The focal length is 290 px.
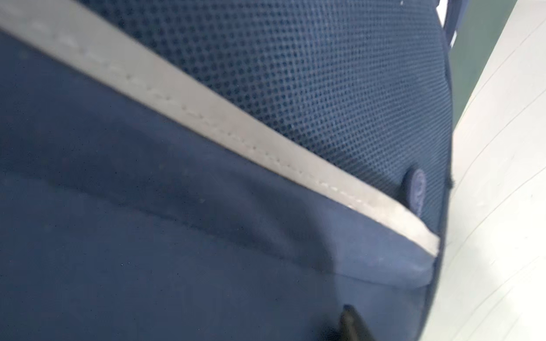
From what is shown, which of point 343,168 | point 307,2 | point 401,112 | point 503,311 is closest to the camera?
point 307,2

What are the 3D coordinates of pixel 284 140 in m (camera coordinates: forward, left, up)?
(0.083, -0.003, 0.008)

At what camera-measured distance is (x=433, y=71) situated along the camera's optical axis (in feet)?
0.451

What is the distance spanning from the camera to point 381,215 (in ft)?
0.355

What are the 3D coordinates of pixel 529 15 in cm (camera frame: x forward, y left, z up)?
(60.7, -54.5, 30.9)

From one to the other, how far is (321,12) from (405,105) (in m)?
0.059

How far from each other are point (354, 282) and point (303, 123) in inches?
2.32

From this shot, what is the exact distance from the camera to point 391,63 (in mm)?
111

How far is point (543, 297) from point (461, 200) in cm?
19.8

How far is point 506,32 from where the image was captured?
0.627m

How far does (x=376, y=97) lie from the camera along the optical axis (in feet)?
0.347

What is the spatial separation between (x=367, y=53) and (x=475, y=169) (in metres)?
0.655

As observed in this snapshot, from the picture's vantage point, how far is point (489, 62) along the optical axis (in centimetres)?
63.6

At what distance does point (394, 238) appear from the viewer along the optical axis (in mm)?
115

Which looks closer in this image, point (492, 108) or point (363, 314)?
point (363, 314)

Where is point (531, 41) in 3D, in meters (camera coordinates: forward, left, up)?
(0.596, -0.539, 0.252)

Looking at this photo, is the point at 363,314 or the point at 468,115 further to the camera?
the point at 468,115

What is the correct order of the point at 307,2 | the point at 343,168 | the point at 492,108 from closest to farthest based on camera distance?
the point at 307,2 < the point at 343,168 < the point at 492,108

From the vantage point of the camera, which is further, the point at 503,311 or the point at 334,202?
the point at 503,311

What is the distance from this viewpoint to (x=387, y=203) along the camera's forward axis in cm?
11.1

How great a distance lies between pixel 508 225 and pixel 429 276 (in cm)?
57.0

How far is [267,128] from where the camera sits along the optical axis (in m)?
0.079
